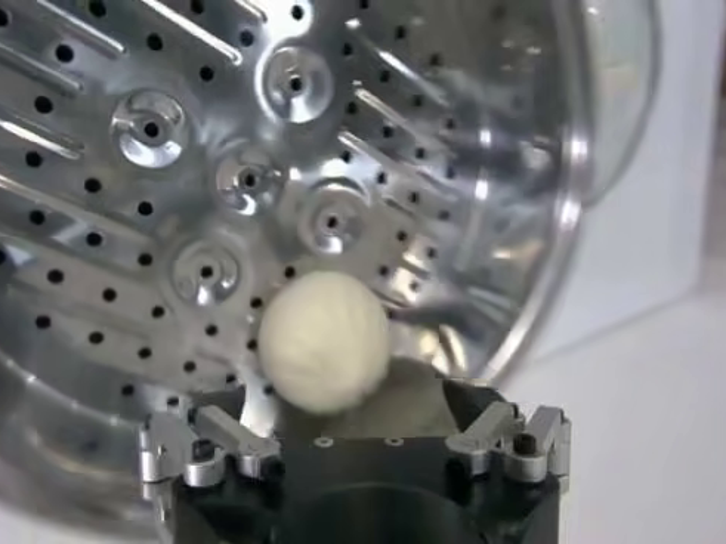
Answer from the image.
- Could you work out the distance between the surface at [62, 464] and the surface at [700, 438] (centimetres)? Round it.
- Somewhere around 51 centimetres.
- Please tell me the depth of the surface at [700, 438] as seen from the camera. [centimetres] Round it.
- Somewhere near 46 centimetres.
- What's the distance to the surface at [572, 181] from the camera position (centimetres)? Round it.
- Roughly 24 centimetres from the viewpoint.
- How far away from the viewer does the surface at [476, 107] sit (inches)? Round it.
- The surface at [476, 107] sits about 11 inches away.
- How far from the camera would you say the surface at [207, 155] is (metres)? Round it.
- About 0.23 metres from the camera.
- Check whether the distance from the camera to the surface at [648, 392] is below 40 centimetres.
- Nope.
